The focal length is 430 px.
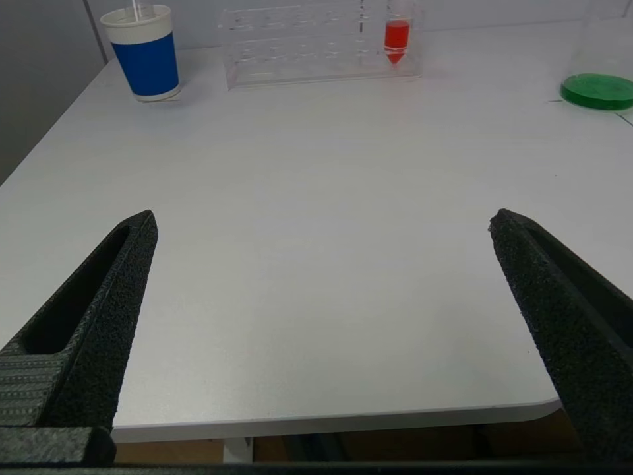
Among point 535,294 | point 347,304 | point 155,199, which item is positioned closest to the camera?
point 535,294

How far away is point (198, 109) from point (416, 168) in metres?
0.267

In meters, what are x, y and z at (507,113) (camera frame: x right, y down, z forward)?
(0.199, -0.129, 0.452)

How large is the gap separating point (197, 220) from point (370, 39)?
1.278 ft

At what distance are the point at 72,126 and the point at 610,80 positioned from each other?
58.4 centimetres

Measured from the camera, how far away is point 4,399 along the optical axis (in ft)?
0.205

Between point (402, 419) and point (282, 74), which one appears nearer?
point (402, 419)

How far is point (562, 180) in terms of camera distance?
36.0 cm

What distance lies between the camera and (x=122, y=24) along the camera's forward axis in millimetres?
447

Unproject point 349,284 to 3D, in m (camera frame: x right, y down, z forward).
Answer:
(0.021, 0.031, 0.280)

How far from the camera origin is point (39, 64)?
2.318 ft

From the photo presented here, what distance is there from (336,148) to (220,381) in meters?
0.254

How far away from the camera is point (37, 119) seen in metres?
0.785

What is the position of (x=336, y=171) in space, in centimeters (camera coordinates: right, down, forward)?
(1.8, -5.9, 38.1)

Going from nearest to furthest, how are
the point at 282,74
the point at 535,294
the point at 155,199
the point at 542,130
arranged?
1. the point at 535,294
2. the point at 155,199
3. the point at 542,130
4. the point at 282,74

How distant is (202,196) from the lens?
1.174 ft

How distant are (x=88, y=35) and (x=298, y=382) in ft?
2.314

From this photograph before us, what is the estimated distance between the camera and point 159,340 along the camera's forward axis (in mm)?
251

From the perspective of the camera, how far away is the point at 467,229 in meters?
0.316

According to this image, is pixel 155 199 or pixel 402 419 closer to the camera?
pixel 402 419

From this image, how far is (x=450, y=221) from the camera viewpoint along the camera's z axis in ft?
1.065

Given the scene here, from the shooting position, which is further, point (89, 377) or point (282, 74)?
point (282, 74)

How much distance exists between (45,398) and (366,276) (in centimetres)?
23.4
